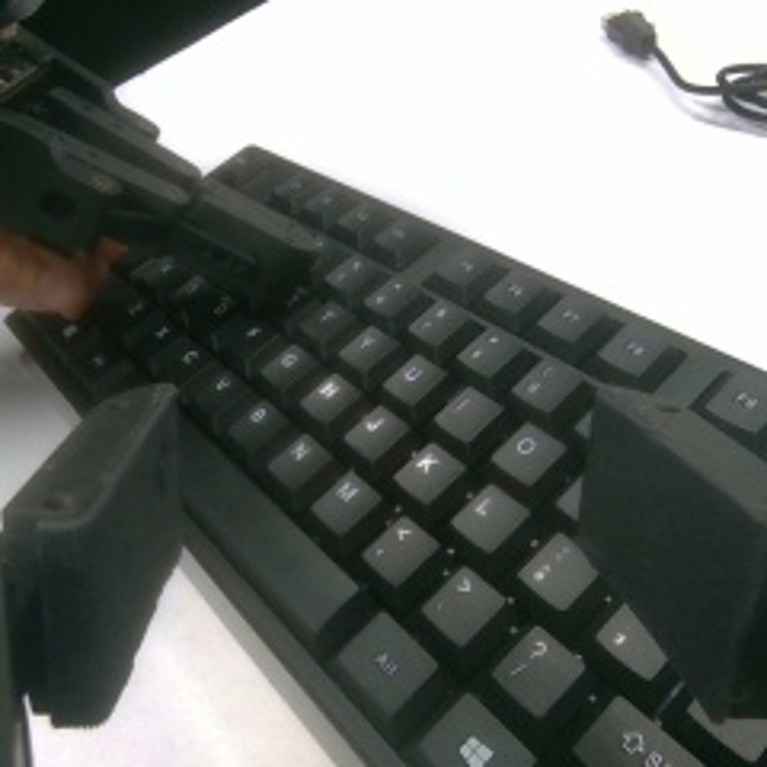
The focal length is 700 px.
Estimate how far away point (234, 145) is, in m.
0.343
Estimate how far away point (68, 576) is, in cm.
6.7
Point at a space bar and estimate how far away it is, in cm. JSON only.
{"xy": [311, 596], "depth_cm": 15.7}
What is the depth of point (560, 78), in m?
0.314
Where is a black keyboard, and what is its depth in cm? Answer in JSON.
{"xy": [388, 401], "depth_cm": 19.0}
